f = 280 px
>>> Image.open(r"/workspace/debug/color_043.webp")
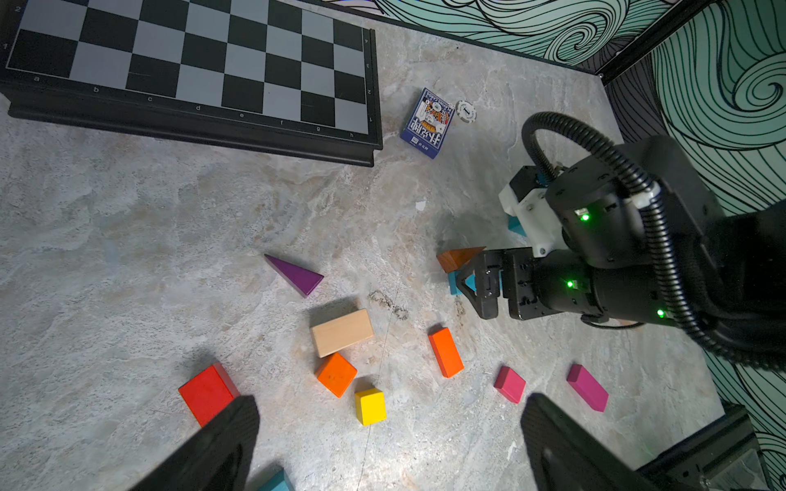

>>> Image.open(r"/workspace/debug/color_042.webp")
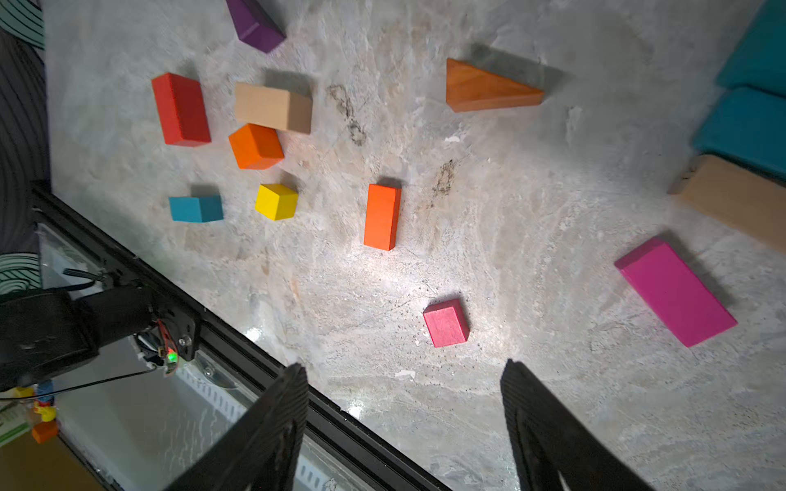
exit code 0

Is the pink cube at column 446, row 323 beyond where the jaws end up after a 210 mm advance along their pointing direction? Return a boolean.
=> false
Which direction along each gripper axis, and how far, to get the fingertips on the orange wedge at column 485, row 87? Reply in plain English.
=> The three-part move needed to put the fingertips on the orange wedge at column 485, row 87 is 54 mm to the right, 92 mm up and 141 mm forward.
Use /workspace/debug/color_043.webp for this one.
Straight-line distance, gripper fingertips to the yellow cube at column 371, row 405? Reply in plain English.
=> The yellow cube at column 371, row 405 sits 203 mm from the gripper's fingertips.
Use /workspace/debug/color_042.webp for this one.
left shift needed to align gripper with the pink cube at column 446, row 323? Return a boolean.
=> false
